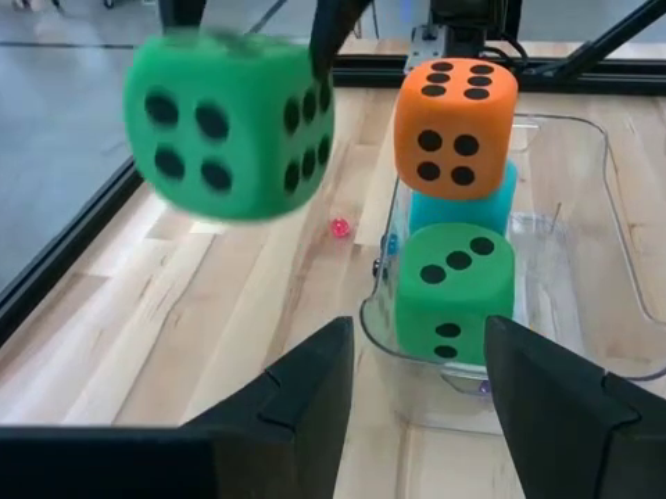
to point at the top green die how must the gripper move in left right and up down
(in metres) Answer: 0.073 left; 0.051 up
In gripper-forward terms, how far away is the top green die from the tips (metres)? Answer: 0.096
